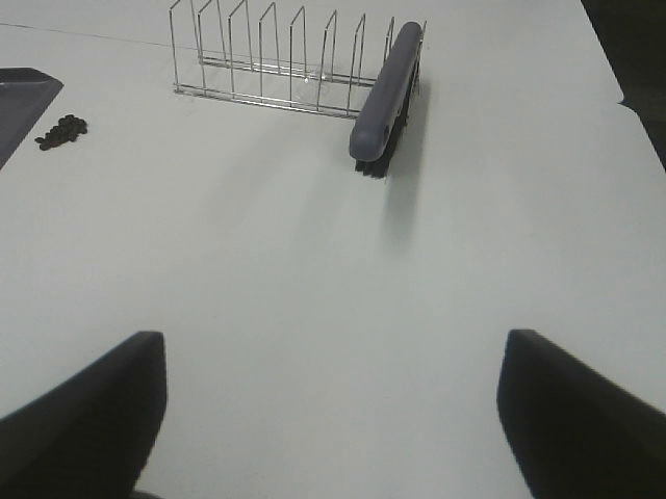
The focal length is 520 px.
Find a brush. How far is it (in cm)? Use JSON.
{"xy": [385, 99], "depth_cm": 46.4}
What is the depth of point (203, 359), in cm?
40.4
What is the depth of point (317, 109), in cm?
65.7
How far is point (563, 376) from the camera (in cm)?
9.5
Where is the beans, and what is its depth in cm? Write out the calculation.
Position in the image: (63, 130)
Edges: (39, 148), (82, 119)
Span in pixels = √((82 - 39)² + (148 - 119)²) = 52 px
Actual span ≈ 5.9 cm
Depth = focal length × actual span / span in pixels = 520 × 5.9 / 52 = 59.0 cm
